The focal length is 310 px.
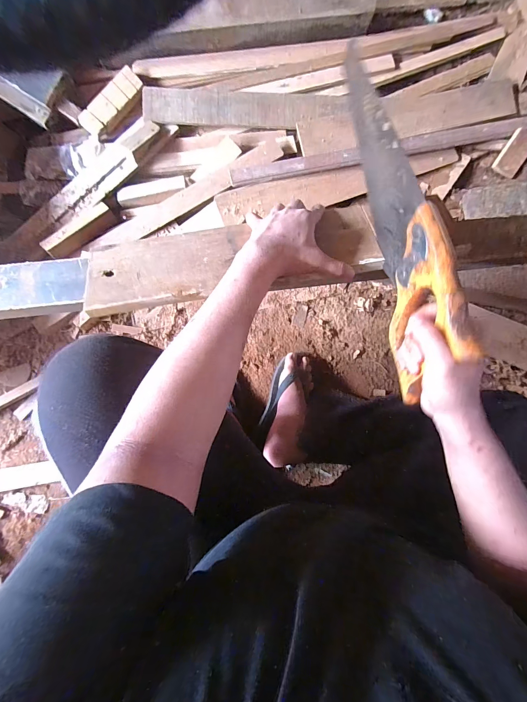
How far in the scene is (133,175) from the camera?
0.78 metres

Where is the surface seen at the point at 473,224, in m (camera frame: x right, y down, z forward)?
(0.316, -0.190, 0.463)

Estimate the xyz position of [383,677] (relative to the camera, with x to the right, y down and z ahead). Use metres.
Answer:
(0.065, 0.176, 0.170)

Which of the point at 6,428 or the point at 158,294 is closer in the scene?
the point at 158,294

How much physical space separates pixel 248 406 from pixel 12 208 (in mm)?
745

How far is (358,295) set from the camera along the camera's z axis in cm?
76.1

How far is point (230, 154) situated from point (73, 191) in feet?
1.29

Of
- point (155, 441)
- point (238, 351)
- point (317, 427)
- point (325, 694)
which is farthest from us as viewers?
point (317, 427)

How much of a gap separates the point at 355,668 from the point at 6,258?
1007 millimetres

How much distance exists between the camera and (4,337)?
2.461ft

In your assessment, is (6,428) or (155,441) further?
(6,428)

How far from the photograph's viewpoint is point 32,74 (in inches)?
28.35

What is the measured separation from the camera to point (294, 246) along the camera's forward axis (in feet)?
1.25

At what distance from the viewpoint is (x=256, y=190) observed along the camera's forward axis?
0.75 metres

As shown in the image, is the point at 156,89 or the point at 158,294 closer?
the point at 158,294

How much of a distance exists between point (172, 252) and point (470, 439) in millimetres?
421

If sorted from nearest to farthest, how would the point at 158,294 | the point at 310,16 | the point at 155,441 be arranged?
1. the point at 155,441
2. the point at 158,294
3. the point at 310,16

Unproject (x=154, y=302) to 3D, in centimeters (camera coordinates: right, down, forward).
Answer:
(-14.3, -6.4, 41.5)

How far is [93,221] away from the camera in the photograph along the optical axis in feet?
2.50

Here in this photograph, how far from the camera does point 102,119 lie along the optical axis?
2.490 feet

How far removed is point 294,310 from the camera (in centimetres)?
75.7

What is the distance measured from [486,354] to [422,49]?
0.79m

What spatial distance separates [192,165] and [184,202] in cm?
10.4
